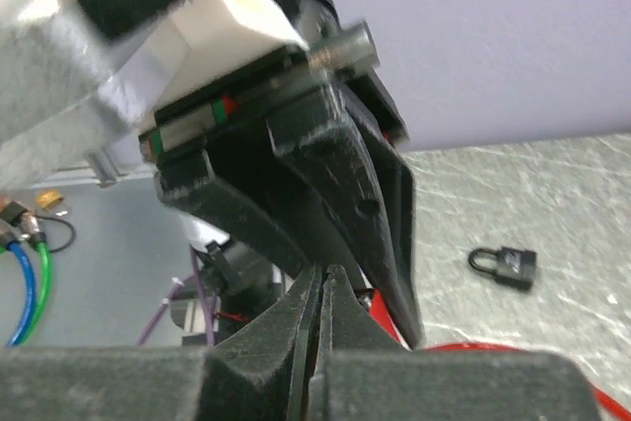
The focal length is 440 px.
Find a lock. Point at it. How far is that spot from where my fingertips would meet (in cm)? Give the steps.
Where the fingertips would meet: at (324, 274), depth: about 14.9 cm
Lock: at (514, 269), depth: about 58.8 cm
Ahead = object depth - fingertip depth = 58.8 - 14.9 = 43.9 cm
Right of the fingertips: about 23.8 cm
Down from the fingertips: about 4.9 cm
Total distance = sqrt(ahead^2 + right^2 + down^2) = sqrt(43.9^2 + 23.8^2 + 4.9^2) = 50.2 cm
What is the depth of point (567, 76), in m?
0.735
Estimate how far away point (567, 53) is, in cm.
70.2
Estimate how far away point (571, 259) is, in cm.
62.5
